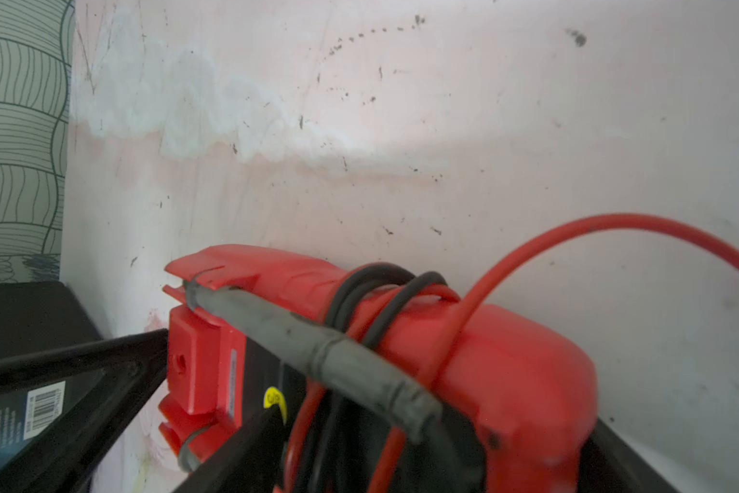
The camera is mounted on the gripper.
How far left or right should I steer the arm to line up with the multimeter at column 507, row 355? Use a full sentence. Lining my fingers up with the multimeter at column 507, row 355 takes a sideways move of 0.7 inches to the right.
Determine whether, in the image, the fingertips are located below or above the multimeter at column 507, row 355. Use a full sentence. In the image, the fingertips are below the multimeter at column 507, row 355.
